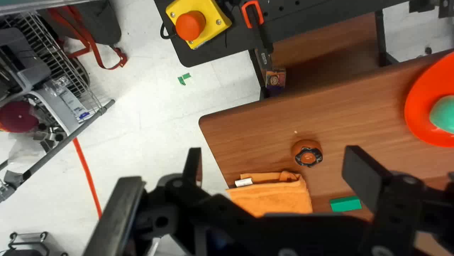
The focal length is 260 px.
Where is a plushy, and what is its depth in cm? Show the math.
Pixel: (444, 113)
Edge pixels: (441, 98), (441, 129)
Size in pixels = 129 − 98 = 31 px
True size ≈ 5.2 cm
Depth = focal length × true size ÷ size in pixels = 260 × 5.2 ÷ 31 = 43.6 cm
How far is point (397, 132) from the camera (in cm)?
49.9
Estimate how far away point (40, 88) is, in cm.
131.5
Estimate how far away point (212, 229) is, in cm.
8.7
